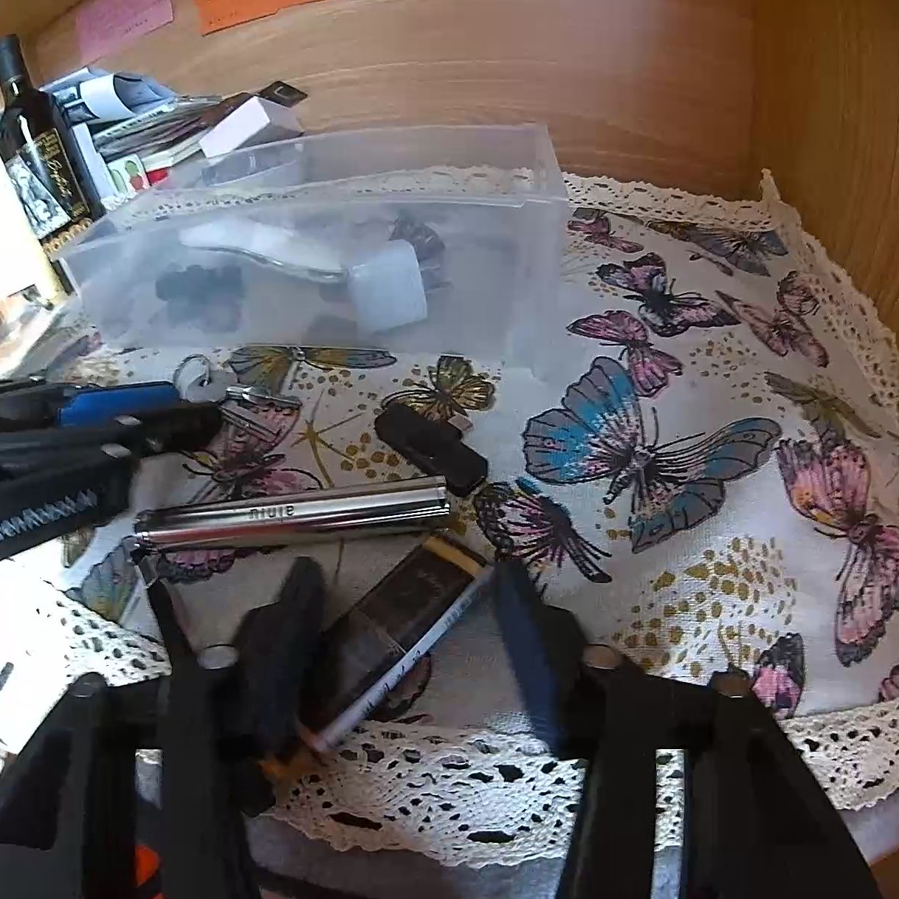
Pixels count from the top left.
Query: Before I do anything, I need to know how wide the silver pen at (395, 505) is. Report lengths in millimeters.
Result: 15
